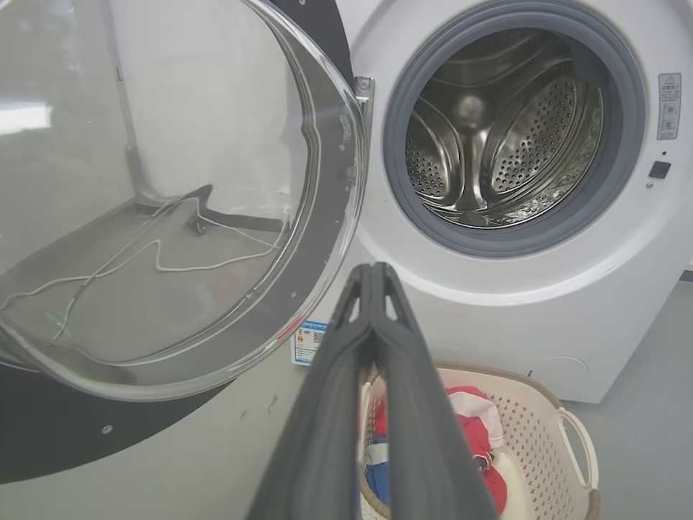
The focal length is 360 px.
Q: Would you say the spot at (x=523, y=342) sits under 1000 millimetres away from the camera? Return JSON.
A: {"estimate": true}
Q: If I'm looking through this camera, how far away is the spot at (x=413, y=282), in mm? Return JSON.
A: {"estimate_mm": 561}
Q: i need the depth for the spot at (x=681, y=414)
[mm] Return JSON.
A: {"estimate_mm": 637}
Q: Determine the distance from the spot at (x=517, y=263) to the spot at (x=439, y=321). [mm] Return JSON.
A: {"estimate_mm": 159}
Q: distance from camera to the spot at (x=518, y=308), in mm? Return JSON.
A: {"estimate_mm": 547}
Q: Let me know the depth of the spot at (x=193, y=449). [mm] Return JSON.
A: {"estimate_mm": 594}
Q: is the spot at (x=517, y=263) closer than 930 millimetres to the camera
Return JSON.
A: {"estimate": true}
Q: At what distance from the camera does the spot at (x=439, y=321) appear, in mm? Return JSON.
A: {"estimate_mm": 588}
